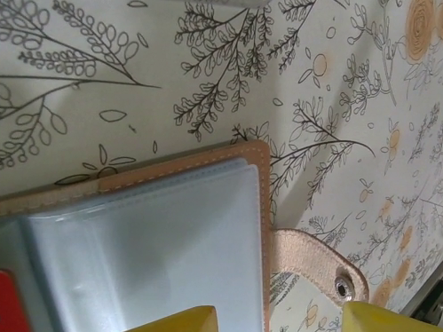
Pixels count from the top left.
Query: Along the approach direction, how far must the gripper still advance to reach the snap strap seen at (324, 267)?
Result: 0.041 m.
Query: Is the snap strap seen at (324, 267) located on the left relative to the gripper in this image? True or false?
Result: False.
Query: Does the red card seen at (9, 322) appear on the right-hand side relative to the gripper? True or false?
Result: False.
